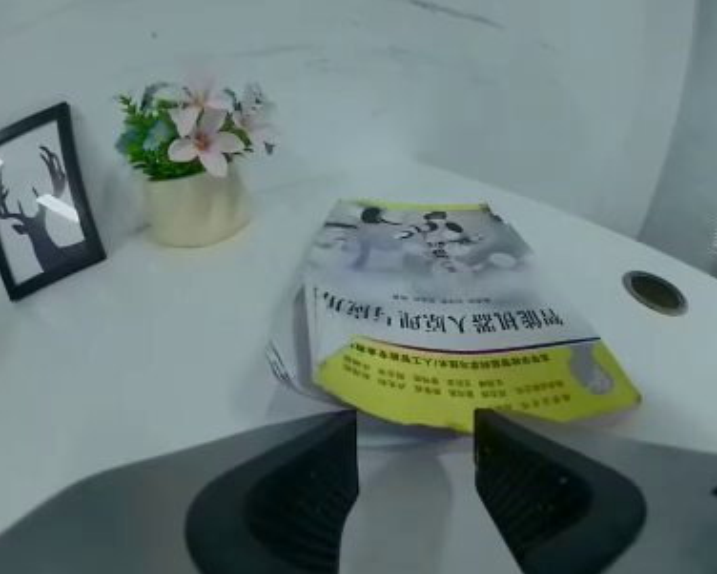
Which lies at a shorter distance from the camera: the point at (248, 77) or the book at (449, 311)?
book at (449, 311)
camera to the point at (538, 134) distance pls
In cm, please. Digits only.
75.5
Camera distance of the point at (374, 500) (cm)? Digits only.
11.4
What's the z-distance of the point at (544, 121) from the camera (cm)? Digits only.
73.5
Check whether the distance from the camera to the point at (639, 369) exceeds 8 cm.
Yes.
